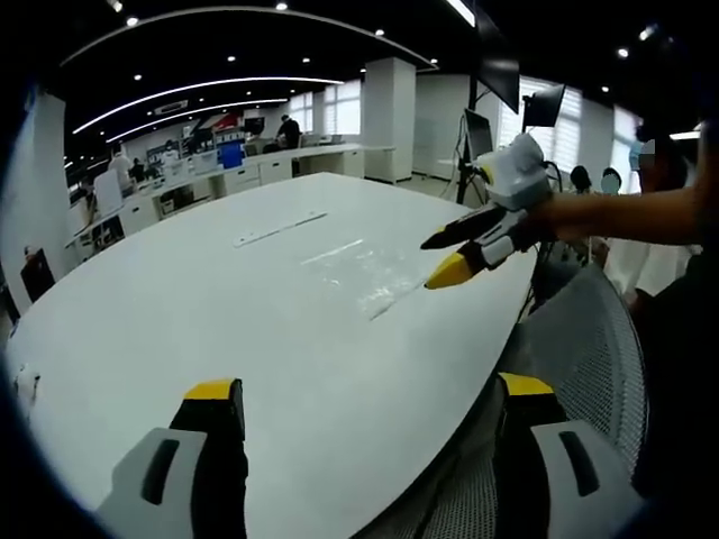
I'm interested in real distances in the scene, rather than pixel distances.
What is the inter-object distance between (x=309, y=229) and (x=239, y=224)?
0.25 metres

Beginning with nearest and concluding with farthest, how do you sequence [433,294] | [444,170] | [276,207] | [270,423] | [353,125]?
[270,423], [433,294], [276,207], [444,170], [353,125]

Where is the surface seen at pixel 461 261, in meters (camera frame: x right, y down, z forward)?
(0.094, -0.010, 0.223)

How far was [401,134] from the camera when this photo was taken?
13.790ft

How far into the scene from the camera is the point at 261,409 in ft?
0.71

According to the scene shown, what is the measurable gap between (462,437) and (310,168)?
3.86 metres

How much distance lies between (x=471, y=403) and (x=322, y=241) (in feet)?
1.50

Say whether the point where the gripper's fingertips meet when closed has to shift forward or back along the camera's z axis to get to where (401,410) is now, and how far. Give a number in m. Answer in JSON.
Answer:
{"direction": "forward", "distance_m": 0.101}

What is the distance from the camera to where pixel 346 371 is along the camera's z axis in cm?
27.0

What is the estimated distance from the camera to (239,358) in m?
0.27

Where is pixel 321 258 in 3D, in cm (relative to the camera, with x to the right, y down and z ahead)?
(-9.2, -2.5, 49.1)

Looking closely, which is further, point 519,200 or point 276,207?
point 276,207

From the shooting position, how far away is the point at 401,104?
3866 millimetres

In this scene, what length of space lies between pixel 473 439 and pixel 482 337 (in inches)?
6.18

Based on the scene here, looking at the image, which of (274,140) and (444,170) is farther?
(444,170)

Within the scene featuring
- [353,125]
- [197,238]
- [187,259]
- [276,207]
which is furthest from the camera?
[353,125]

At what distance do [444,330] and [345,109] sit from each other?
258.54 inches

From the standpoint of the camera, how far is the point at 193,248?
0.53m

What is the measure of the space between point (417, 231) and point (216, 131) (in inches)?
294.97

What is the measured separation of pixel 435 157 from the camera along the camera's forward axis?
15.495 feet

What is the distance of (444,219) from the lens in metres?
0.70

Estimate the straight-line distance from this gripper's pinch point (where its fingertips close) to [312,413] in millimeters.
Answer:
150

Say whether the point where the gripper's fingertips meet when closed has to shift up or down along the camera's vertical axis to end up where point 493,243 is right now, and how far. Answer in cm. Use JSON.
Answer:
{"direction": "up", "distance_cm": 7.8}

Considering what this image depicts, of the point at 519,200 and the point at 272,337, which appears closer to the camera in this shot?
the point at 519,200

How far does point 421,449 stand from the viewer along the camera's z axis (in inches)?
7.25

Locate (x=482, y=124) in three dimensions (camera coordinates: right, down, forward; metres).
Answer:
(0.545, -0.688, 0.860)

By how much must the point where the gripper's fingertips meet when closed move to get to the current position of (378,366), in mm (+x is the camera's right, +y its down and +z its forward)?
(17, 67, 153)
